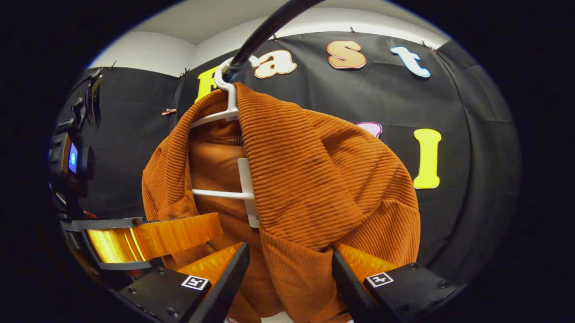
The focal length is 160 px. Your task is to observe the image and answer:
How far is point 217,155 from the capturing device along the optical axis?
172 mm

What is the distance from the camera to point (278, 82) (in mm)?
678

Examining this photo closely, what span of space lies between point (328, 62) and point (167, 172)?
0.801 m

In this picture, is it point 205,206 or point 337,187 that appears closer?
point 337,187

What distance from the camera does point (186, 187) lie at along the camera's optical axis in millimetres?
152

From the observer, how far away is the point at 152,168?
170mm

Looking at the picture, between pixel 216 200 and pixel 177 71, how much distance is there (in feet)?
4.719

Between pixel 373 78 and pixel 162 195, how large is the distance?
826 mm

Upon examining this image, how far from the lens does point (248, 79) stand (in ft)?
2.382

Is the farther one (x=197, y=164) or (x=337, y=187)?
(x=197, y=164)

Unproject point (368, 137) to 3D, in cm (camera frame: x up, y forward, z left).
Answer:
(2.5, 12.8, -7.2)

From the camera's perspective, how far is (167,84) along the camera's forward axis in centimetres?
81.3

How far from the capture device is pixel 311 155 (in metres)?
0.123

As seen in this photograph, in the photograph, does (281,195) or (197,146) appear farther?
(197,146)

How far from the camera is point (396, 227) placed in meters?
0.104

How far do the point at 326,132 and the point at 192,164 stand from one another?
0.519ft

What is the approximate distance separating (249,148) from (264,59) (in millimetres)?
868

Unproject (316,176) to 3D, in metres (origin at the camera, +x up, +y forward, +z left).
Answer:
(-0.013, 0.120, -0.022)

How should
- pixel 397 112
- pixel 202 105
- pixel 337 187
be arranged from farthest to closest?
pixel 397 112 > pixel 202 105 > pixel 337 187

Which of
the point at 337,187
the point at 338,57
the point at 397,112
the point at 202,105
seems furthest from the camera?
the point at 338,57

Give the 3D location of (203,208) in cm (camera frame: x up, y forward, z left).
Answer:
(-6.5, 17.1, 10.5)

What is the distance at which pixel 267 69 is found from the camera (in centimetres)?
69.5

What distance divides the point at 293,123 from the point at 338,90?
0.603 m
